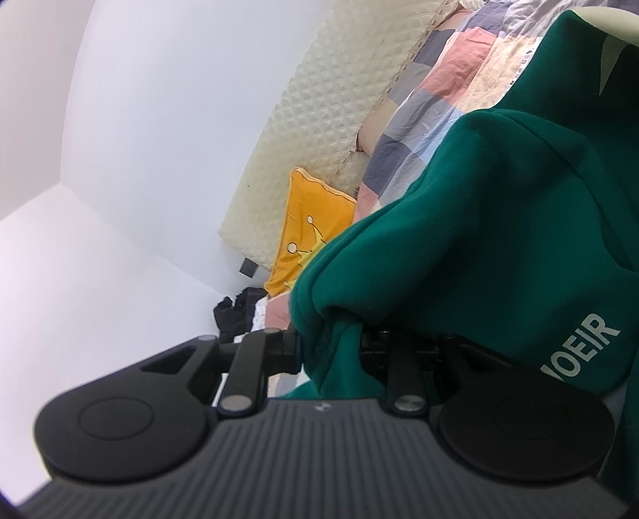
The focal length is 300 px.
- foreground pick, the spot at column 346, row 168 vs the spot at column 175, row 262: The spot at column 346, row 168.
- the spot at column 417, row 105 camera distance: 28.3 inches.
- depth reading for the spot at column 227, row 254: 65.8 inches.
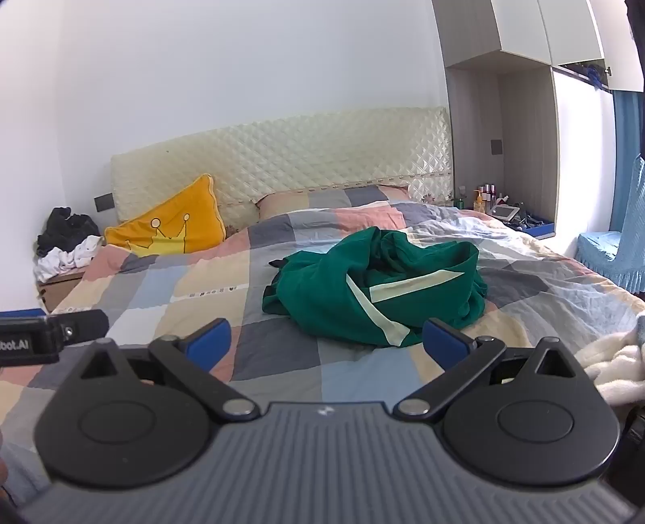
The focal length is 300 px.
- the spot at column 320, row 50 camera distance: 51.1 inches.
- depth reading for the spot at column 537, row 119: 46.4 inches.
